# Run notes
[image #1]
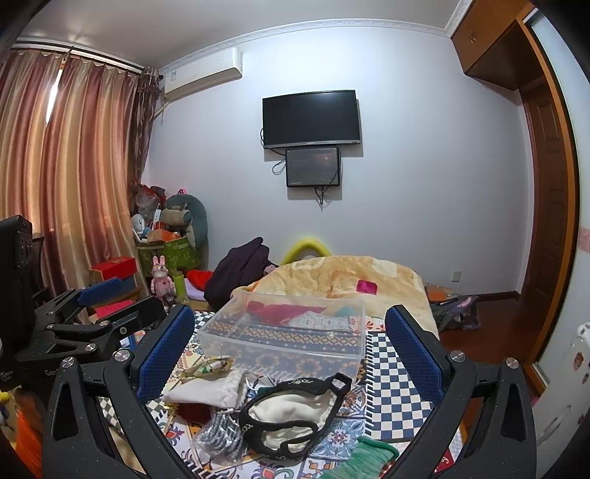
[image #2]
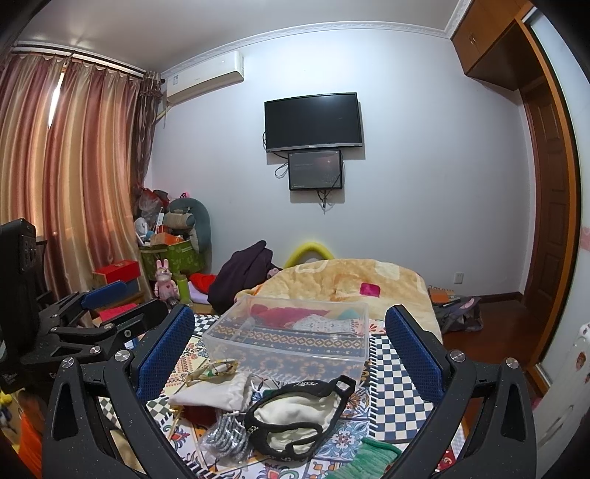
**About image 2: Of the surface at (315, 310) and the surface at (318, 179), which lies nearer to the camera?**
The surface at (315, 310)

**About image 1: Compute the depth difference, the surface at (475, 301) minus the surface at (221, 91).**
-0.51 m

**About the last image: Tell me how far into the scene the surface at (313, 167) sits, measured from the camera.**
1.58 m

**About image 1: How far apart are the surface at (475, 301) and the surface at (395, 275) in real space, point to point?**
0.92 m

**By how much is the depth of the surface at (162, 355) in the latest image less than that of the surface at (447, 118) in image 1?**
1.19 m

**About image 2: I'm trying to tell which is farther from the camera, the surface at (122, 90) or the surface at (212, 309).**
The surface at (122, 90)

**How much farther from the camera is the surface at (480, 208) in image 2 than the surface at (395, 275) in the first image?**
0.45 m

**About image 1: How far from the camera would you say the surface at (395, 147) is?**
1.45 m

